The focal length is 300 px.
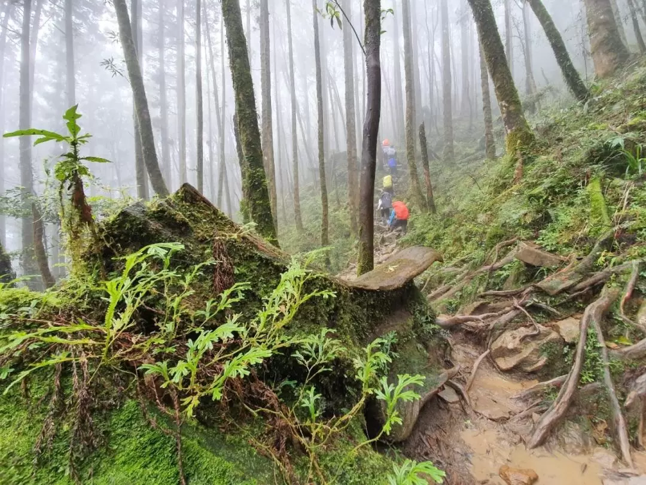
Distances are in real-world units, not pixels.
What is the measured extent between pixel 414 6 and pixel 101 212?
3807 centimetres

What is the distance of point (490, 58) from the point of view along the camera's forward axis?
6.98m

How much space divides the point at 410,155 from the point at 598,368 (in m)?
8.57

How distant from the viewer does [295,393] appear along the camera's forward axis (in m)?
1.65

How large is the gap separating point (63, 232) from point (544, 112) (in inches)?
468

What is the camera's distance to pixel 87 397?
111cm

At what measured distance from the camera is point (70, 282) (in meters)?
1.53

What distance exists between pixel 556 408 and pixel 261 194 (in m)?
4.62

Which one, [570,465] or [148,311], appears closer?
[148,311]

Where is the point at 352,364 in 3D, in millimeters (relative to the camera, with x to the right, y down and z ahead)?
(186, 779, 1921)

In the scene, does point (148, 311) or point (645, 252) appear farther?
point (645, 252)

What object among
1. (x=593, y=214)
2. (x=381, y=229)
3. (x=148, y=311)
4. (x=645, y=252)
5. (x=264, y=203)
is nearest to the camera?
(x=148, y=311)

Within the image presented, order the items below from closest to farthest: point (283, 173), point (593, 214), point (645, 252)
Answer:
point (645, 252) < point (593, 214) < point (283, 173)

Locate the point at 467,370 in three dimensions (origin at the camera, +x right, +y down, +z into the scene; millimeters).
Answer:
(1591, 1406, 3305)

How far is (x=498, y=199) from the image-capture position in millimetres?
6270

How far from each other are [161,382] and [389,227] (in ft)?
33.5

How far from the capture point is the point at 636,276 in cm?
299

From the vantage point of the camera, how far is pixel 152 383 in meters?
1.27

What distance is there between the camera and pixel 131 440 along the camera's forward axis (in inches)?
43.2

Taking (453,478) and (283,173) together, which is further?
(283,173)

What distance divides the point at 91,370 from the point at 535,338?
3839mm

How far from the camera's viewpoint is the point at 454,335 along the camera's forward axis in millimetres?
3924

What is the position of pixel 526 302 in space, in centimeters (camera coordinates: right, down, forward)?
(252, 74, 372)
